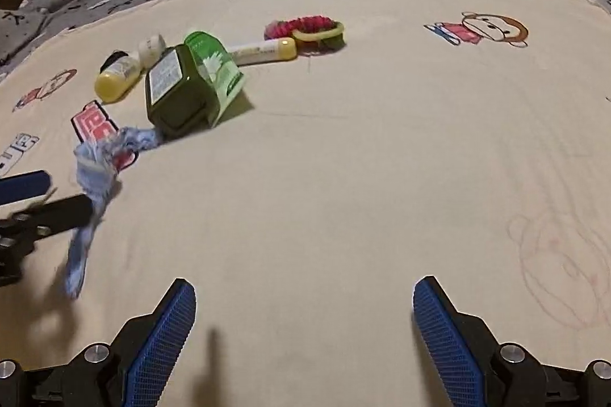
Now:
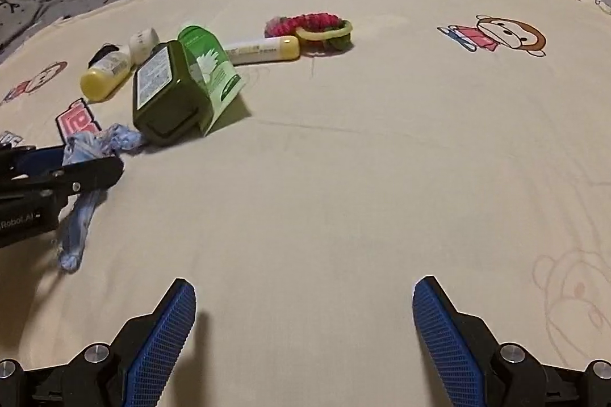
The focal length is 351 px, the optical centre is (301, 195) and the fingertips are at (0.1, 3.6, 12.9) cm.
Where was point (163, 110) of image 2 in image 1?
[174, 105]
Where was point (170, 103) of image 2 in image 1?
[180, 99]
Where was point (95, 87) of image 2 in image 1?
[108, 88]
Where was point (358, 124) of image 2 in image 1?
[350, 112]
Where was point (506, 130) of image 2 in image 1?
[487, 112]
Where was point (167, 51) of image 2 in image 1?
[176, 54]
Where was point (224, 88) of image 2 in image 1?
[229, 84]
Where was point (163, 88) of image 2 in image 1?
[174, 85]
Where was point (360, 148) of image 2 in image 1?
[352, 132]
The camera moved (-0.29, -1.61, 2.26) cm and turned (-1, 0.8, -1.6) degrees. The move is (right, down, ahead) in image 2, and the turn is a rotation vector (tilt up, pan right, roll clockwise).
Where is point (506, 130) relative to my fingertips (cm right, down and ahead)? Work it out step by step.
Match in image 1: (487, 112)
Lens distortion: too large to triangulate
Depth ≈ 18.5 cm
Right of the camera ≈ 12.5 cm
Down from the camera ≈ -4.0 cm
Offset = (right, down, depth) - fingertips = (12.5, -4.0, 18.5) - (0.1, 3.6, 12.9) = (12.4, -7.6, 5.6) cm
Between the fingers? no
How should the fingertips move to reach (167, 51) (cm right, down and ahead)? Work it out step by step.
Match in image 1: (176, 54)
Lens distortion: too large to triangulate
Depth ≈ 22.2 cm
Right of the camera ≈ -9.5 cm
Down from the camera ≈ -10.2 cm
Offset = (right, down, depth) - fingertips = (-9.5, -10.2, 22.2) - (0.1, 3.6, 12.9) = (-9.6, -13.8, 9.3) cm
Between the fingers? no
